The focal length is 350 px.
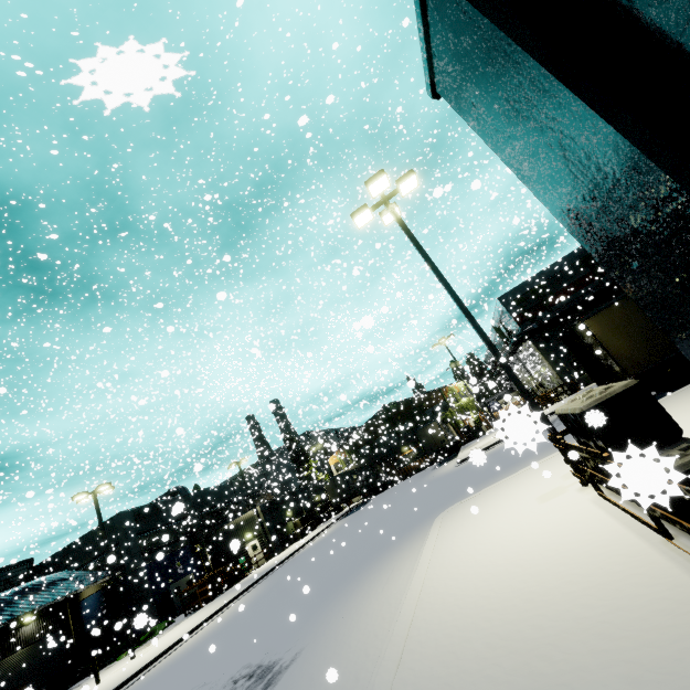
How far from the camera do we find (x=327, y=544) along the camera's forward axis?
80.8 feet

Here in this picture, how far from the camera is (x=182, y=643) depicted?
696 inches

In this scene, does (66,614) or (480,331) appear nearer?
(480,331)

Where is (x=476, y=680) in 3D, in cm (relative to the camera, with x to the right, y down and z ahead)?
(149, 381, 401)

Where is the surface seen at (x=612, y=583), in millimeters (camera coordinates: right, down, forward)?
(3299, 2948, 4383)

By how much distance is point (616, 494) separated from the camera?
6.79m

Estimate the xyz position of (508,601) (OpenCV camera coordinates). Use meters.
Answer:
(2.42, 3.80, 5.24)

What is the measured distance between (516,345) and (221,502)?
38.2 metres

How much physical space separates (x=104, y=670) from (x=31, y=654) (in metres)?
10.6

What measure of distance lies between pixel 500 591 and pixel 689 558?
2591 mm

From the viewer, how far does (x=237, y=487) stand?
4694cm

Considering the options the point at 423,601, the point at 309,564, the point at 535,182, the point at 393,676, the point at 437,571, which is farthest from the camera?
the point at 309,564

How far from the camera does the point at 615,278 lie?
2.22 meters

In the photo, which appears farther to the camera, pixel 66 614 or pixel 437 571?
pixel 66 614

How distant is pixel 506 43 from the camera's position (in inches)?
73.2

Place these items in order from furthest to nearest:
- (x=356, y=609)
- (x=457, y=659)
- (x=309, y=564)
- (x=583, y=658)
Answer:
(x=309, y=564)
(x=356, y=609)
(x=457, y=659)
(x=583, y=658)

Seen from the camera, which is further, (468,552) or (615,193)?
(468,552)

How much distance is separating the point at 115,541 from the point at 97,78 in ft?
136

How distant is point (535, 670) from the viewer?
3.69 m

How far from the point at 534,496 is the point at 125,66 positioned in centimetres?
1123

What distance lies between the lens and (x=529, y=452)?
1745cm

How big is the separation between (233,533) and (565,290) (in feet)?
134

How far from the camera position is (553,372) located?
32.6 m
